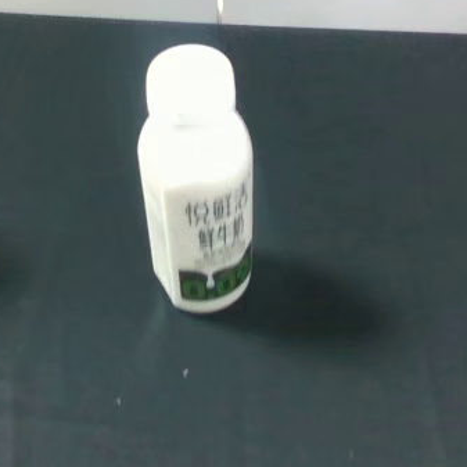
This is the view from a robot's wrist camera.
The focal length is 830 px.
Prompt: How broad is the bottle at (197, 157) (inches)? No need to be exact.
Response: 2 inches

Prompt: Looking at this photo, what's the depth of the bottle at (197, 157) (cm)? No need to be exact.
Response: 40 centimetres

